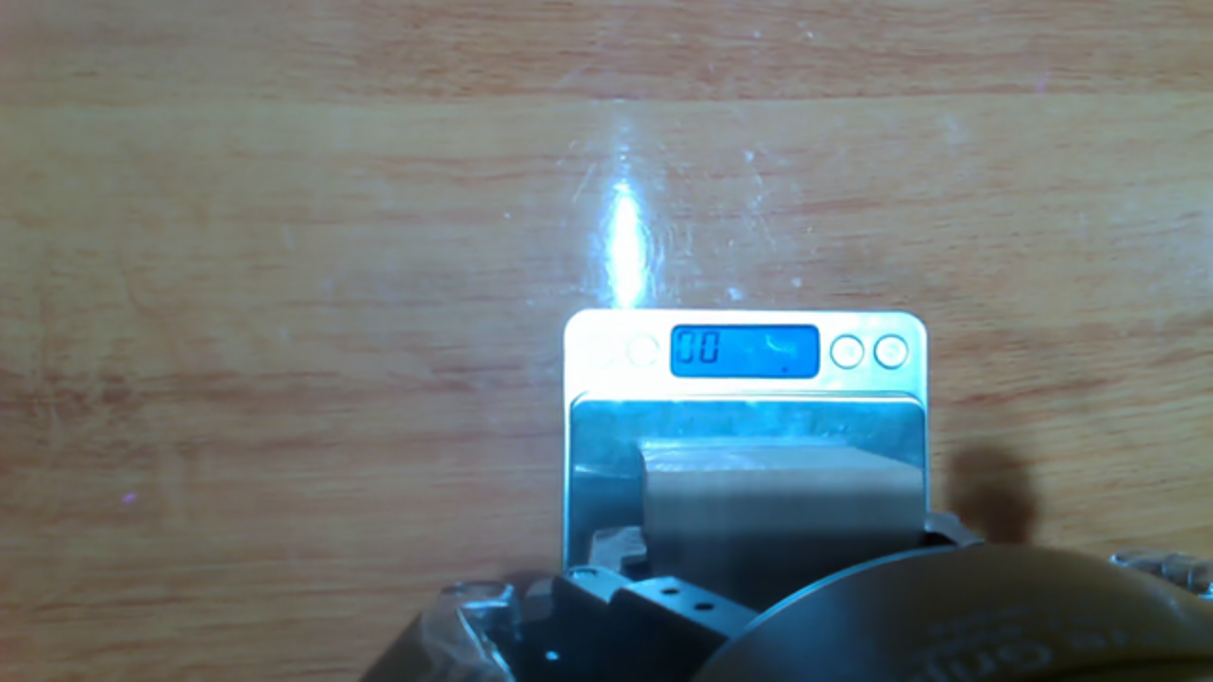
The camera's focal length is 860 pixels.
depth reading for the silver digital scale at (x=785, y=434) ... 0.245 m
